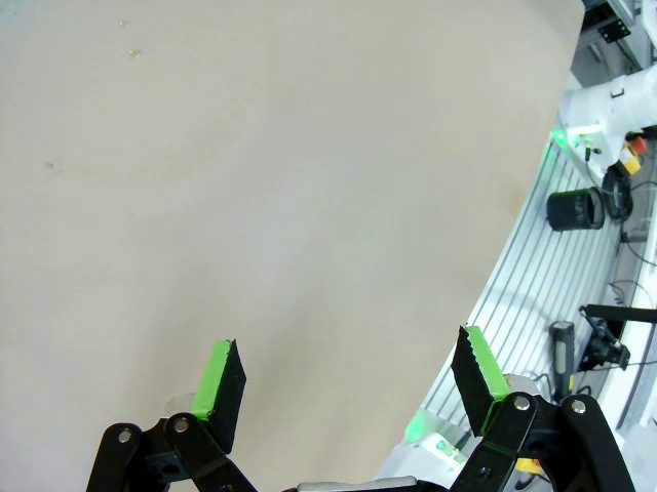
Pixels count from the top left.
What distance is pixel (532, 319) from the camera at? 63.6 cm.
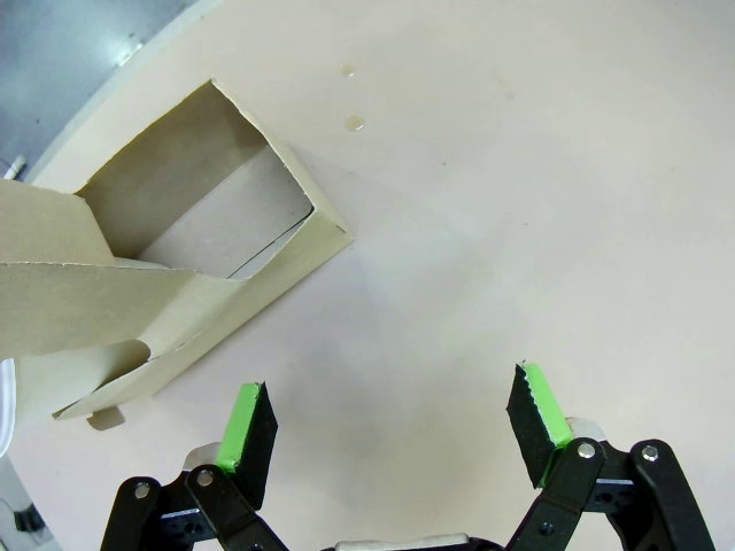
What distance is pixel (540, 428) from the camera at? 10.7 cm.
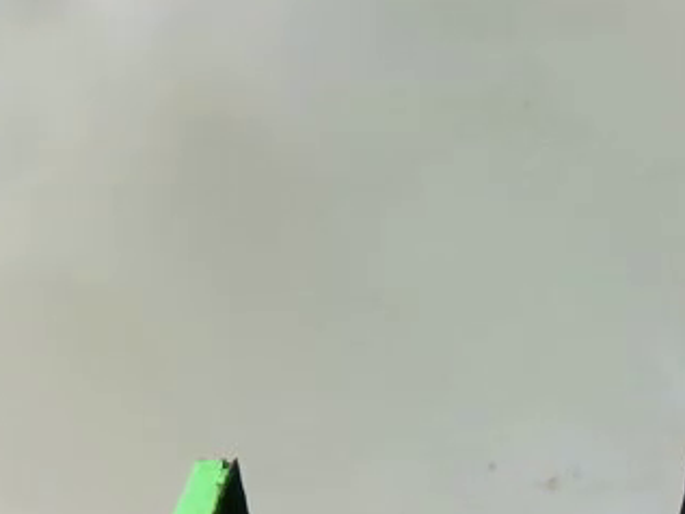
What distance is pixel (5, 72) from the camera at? 62.3 cm.
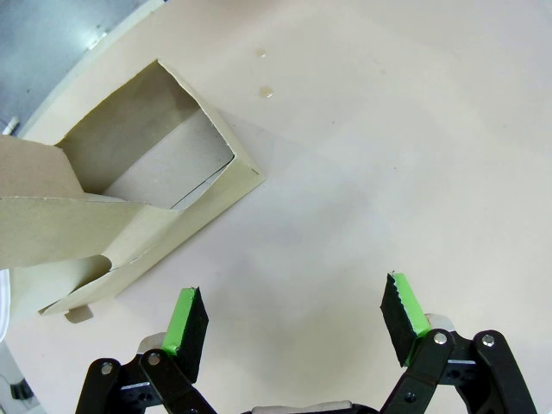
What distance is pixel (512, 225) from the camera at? 21.4 cm.
